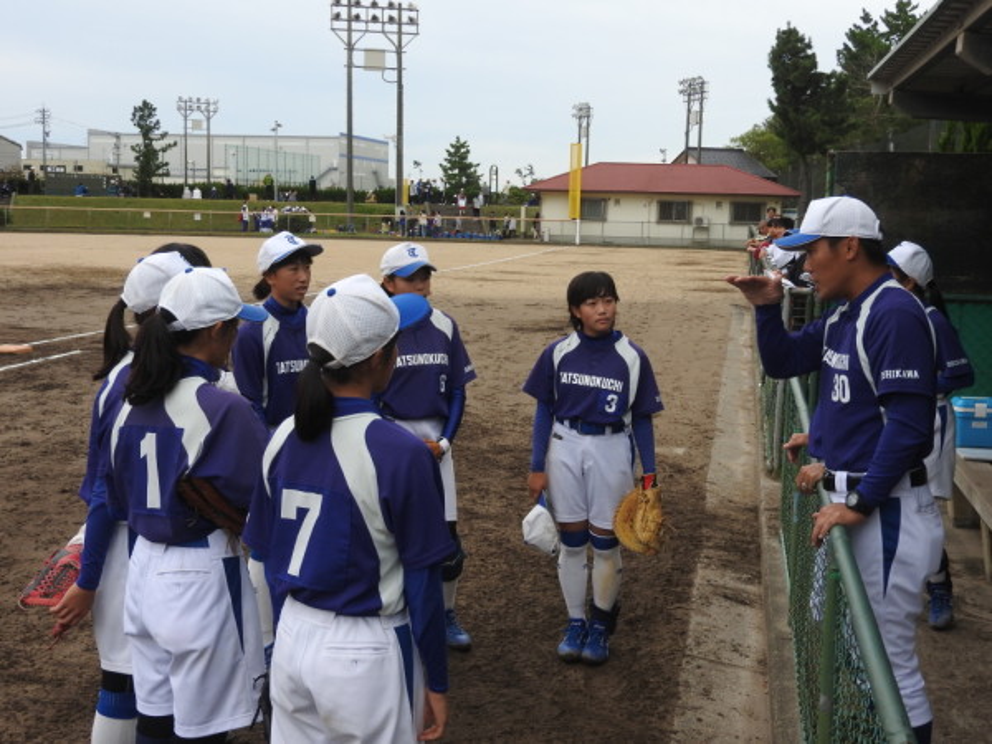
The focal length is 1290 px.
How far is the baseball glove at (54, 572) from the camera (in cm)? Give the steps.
Edge pixels: (82, 544), (29, 607)
True size ≈ 21.9 cm
Apparent size = sqrt((82 - 29)^2 + (607 - 544)^2) = 82 px
Distance = focal length * true size / apparent size = 1290 * 21.9 / 82 = 344.5 cm
